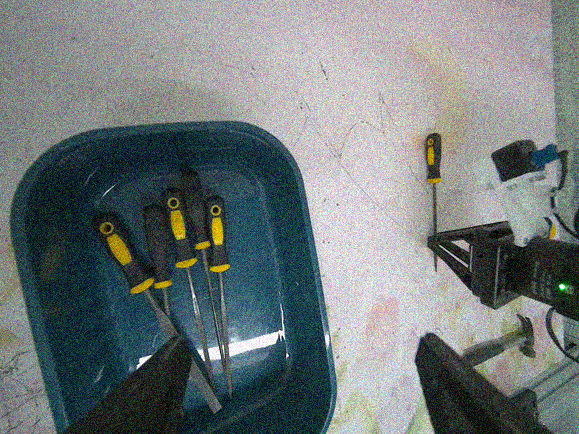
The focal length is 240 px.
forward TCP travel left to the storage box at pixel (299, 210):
0.11m.
